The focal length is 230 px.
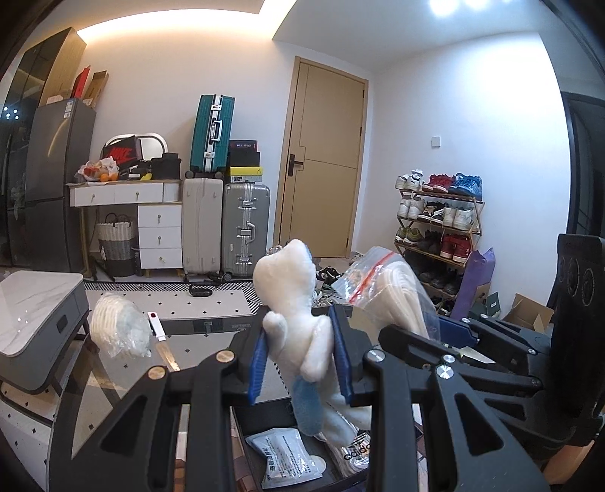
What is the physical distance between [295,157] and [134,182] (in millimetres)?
1453

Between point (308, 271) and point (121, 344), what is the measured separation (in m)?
0.342

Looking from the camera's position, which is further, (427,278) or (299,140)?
(299,140)

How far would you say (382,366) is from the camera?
0.235ft

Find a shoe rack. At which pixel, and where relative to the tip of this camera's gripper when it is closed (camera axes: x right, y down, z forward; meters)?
(438, 226), offset (0.909, -0.200, 1.205)

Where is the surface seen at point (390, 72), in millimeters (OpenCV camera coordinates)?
(983, -1973, 1858)

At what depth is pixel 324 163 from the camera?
2.234 metres

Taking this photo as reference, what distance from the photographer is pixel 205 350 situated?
373 millimetres

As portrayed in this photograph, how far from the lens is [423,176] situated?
164.8 cm

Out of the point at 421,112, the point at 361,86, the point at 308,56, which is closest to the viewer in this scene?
the point at 421,112

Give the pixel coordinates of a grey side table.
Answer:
(34, 321)

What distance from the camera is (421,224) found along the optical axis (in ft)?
5.361

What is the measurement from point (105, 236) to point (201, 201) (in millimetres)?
844

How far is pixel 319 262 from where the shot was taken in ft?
7.799

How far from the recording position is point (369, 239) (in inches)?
95.54

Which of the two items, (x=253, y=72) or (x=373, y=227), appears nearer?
(x=253, y=72)

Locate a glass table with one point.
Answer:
(113, 378)

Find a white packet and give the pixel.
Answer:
(291, 460)

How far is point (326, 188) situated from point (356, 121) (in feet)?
2.824

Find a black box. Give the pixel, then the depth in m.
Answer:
(257, 416), 0.206 m

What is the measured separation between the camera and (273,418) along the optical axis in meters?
0.217

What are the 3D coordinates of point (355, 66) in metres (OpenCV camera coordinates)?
(0.624, -2.127, 1.987)
